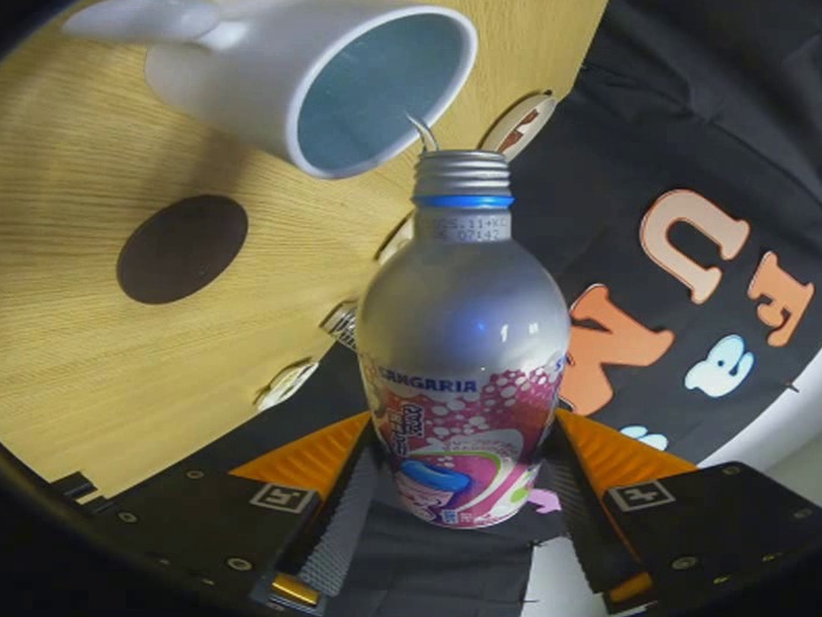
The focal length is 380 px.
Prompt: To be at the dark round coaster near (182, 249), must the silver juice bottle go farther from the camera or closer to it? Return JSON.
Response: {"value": "farther"}

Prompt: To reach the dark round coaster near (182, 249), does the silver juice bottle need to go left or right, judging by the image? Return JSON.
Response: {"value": "left"}

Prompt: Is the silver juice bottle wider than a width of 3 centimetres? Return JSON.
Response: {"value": true}

